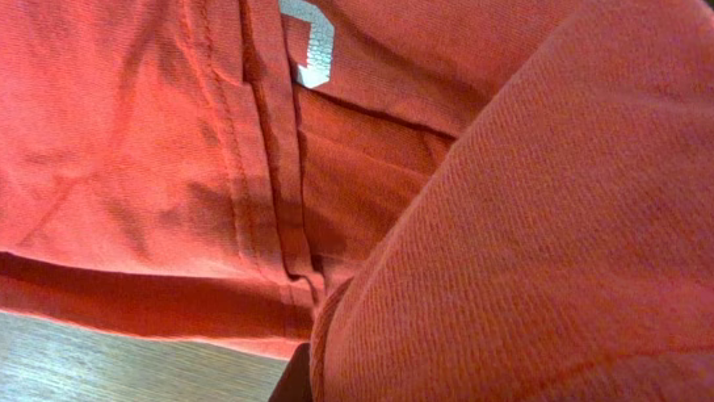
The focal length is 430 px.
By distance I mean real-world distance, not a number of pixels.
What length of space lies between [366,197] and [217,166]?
0.176 ft

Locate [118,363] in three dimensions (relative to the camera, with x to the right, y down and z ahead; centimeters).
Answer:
(-12.4, 8.4, 21.3)

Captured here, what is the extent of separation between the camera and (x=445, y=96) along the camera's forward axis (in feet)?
0.46

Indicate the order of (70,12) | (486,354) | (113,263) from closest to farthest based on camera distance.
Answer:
(486,354) < (70,12) < (113,263)

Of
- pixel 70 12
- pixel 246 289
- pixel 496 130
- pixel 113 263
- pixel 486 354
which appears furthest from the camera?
pixel 246 289

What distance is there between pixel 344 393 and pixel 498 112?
0.213 ft

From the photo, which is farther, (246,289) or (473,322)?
(246,289)

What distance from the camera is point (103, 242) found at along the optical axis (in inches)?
5.79

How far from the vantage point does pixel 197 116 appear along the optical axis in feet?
0.44

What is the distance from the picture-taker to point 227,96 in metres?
0.13

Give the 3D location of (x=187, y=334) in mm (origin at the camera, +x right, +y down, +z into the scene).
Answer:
(-71, 56, 174)

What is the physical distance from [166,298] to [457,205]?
14.2 cm

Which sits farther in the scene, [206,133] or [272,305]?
[272,305]

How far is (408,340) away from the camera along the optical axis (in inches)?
2.78

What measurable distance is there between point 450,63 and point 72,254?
14.6cm

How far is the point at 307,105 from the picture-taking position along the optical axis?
142 millimetres

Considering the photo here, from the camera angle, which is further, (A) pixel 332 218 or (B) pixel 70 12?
(A) pixel 332 218

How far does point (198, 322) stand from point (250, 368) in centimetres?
5.0

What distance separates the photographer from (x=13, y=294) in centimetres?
16.0

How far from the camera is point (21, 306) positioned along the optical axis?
160mm

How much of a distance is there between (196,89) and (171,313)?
97mm

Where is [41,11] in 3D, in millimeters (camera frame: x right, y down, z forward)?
(-88, -53, 115)

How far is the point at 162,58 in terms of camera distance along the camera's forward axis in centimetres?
12.6
